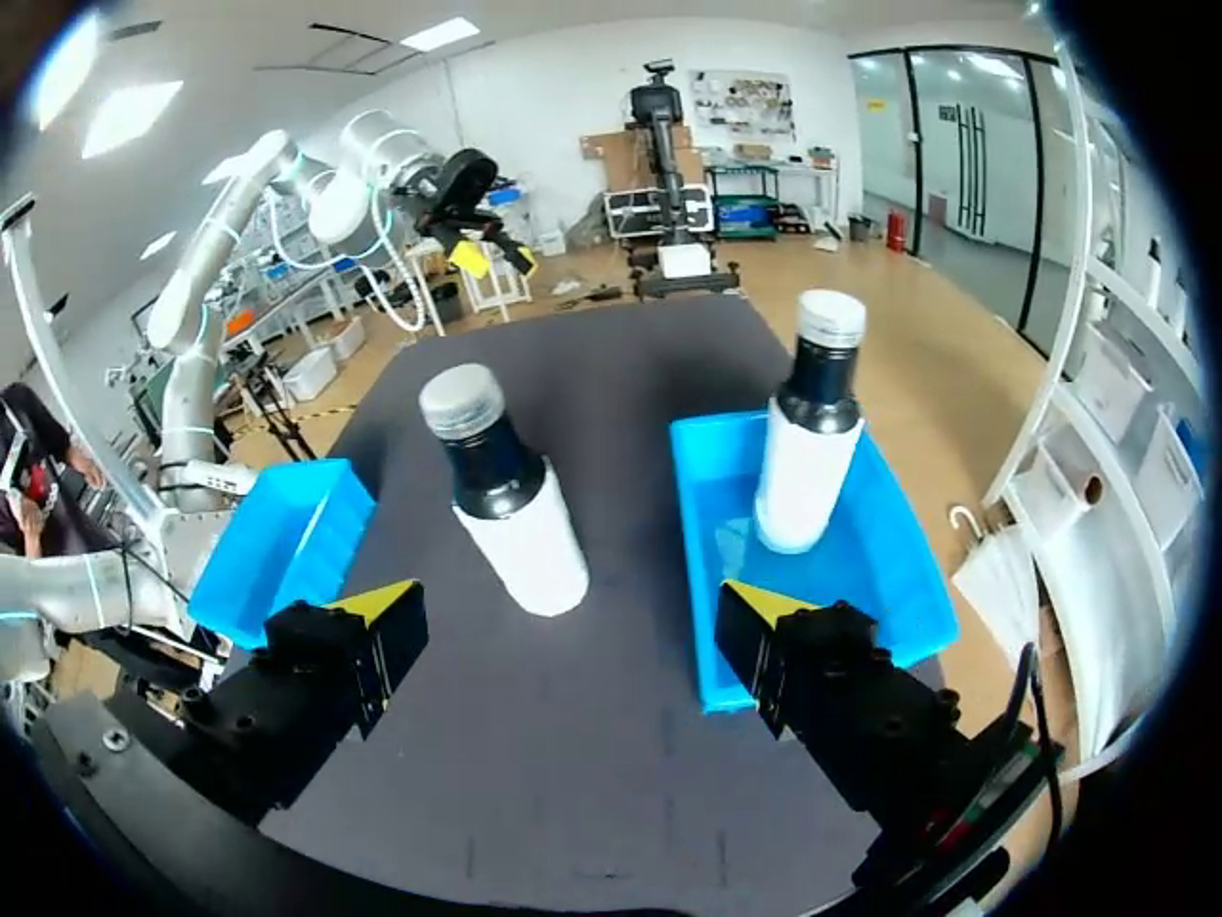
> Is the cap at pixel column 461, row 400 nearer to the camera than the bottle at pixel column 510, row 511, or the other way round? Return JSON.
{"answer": "cap"}
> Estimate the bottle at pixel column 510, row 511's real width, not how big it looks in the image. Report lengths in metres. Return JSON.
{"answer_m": 0.063}
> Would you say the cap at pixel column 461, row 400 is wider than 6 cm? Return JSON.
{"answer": false}
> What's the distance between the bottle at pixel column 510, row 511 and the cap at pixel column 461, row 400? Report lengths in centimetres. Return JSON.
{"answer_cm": 6.9}
